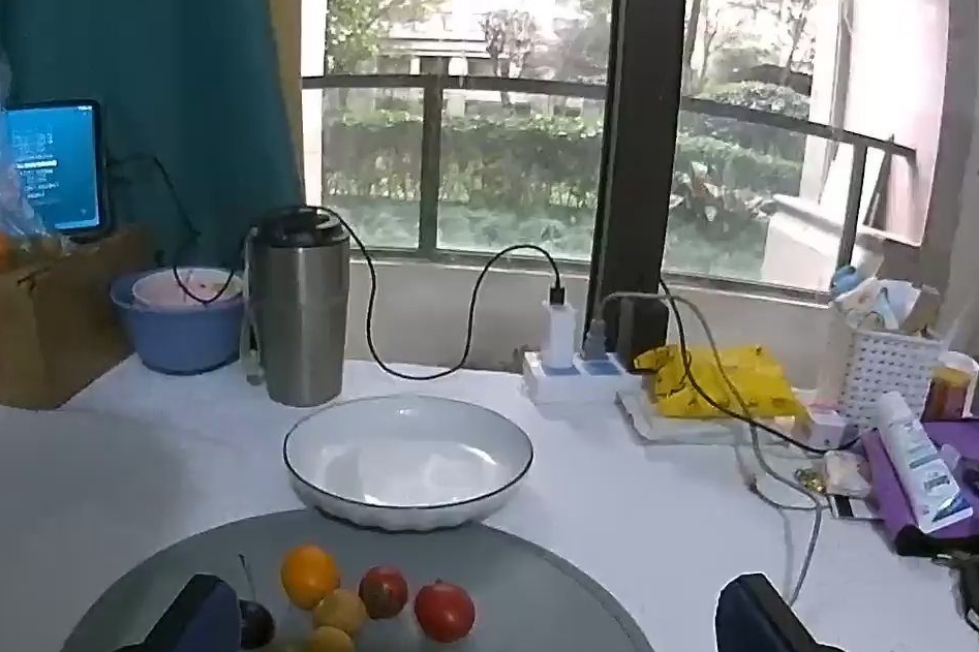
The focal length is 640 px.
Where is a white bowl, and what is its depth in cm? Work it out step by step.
Position in the image: (390, 463)
Edges: (285, 462), (530, 462)
Size in the image = 530 − 285 = 245 px
Physical size ≈ 17.4 cm
Distance from the camera = focal length × physical size / size in the image = 640 × 17.4 / 245 = 45.5 cm
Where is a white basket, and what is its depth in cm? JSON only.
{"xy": [866, 365], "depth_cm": 49.3}
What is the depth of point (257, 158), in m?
0.557
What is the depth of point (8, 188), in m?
0.474
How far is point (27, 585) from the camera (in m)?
0.310
